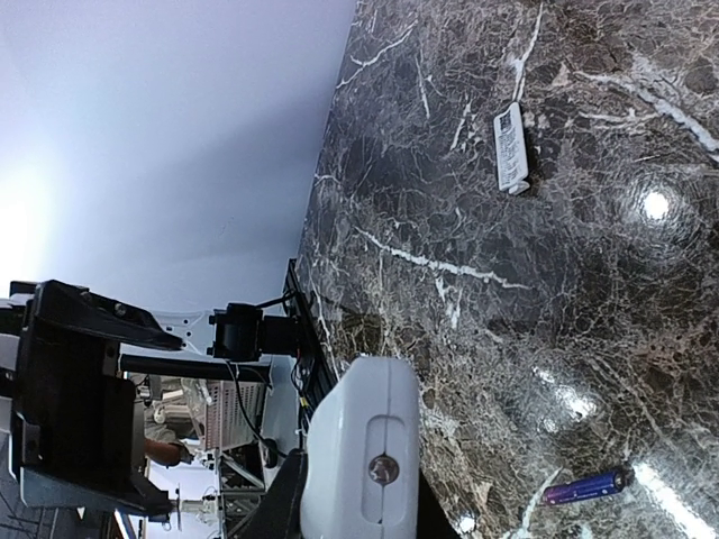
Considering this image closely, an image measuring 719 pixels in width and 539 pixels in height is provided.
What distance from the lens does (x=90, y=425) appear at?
162 millimetres

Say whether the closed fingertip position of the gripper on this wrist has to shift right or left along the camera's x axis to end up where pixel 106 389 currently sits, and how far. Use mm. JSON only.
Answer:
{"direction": "left", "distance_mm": 133}

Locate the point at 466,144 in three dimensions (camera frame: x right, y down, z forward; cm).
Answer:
(8.4, -9.0, 25.7)

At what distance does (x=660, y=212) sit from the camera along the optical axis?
12.1cm

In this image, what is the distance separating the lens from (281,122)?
65.2 centimetres

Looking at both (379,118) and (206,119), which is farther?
(206,119)

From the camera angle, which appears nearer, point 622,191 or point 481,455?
point 481,455

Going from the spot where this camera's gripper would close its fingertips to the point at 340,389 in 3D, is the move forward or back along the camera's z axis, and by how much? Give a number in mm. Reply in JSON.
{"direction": "back", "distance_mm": 24}

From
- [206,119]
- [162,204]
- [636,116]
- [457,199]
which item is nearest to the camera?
[636,116]

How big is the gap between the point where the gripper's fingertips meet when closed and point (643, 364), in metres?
0.12

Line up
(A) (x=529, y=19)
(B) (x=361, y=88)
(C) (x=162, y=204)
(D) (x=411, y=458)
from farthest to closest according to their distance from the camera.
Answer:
(C) (x=162, y=204) > (B) (x=361, y=88) > (A) (x=529, y=19) > (D) (x=411, y=458)

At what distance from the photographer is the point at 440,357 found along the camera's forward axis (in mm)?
263

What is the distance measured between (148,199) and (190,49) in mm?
284

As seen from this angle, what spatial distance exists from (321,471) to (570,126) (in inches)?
7.70

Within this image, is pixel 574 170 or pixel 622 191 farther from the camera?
pixel 574 170

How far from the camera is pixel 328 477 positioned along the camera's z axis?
60 mm

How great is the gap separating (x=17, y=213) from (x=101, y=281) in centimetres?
23.6

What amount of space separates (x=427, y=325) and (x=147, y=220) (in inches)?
23.56

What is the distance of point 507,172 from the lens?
8.14 inches

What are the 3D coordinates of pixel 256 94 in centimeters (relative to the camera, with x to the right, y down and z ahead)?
(-16.3, -31.0, 61.9)

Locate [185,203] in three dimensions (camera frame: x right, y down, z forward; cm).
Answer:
(-30.5, -12.5, 67.2)

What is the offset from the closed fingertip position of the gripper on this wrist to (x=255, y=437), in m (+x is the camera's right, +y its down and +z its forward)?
(-0.281, 0.449, 0.968)

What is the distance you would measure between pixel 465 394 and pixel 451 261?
9.3 cm

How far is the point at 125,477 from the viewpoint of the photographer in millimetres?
153

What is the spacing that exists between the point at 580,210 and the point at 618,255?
0.105 ft

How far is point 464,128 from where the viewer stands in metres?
0.26

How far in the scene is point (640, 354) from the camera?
12.5 cm
